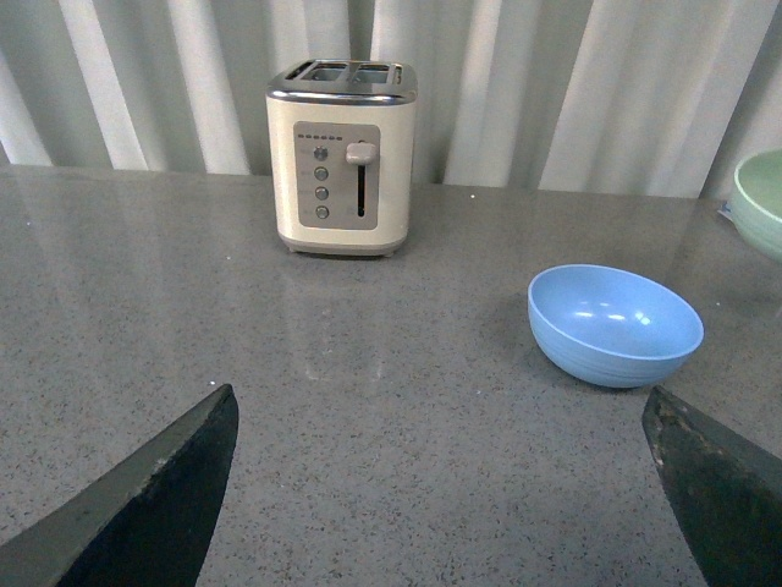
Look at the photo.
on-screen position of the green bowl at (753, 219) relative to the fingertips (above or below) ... above
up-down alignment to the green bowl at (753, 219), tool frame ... 5.7 centimetres down
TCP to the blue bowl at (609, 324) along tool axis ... 29.0 centimetres
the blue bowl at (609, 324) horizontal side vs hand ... right
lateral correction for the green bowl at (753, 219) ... right
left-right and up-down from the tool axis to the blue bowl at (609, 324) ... 18.8 centimetres right; 16.8 centimetres down
